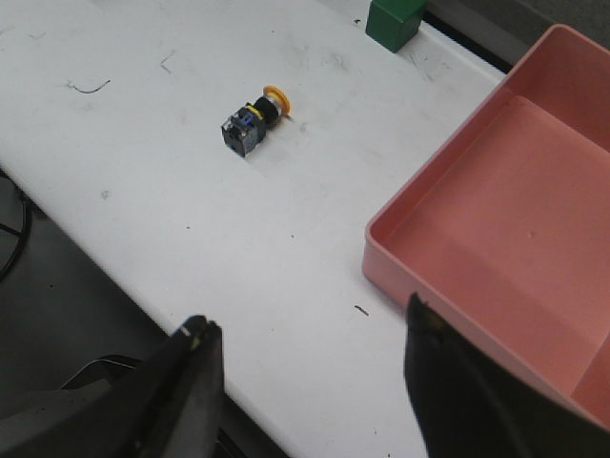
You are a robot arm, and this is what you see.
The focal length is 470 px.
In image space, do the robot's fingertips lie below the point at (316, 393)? No.
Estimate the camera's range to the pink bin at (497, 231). Depth: 48.3 centimetres.
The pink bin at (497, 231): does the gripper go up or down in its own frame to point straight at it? The gripper should go down.
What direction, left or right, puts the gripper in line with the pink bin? My answer: right.
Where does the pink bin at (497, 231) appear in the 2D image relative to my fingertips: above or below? The pink bin at (497, 231) appears above the fingertips in the 2D image.
